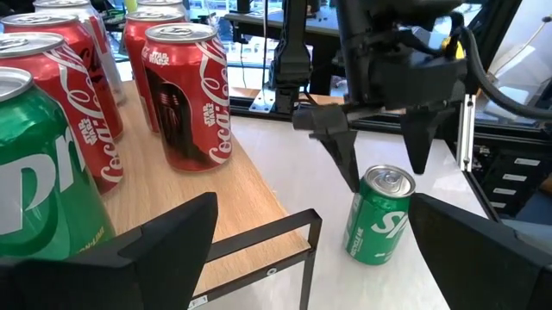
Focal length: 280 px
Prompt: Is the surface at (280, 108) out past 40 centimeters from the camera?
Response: yes

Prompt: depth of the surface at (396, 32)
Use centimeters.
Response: 25.7 centimeters from the camera.

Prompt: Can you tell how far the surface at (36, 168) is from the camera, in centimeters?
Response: I'd estimate 12.5 centimeters.

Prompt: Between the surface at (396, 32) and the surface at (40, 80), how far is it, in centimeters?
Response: I get 27.7 centimeters.

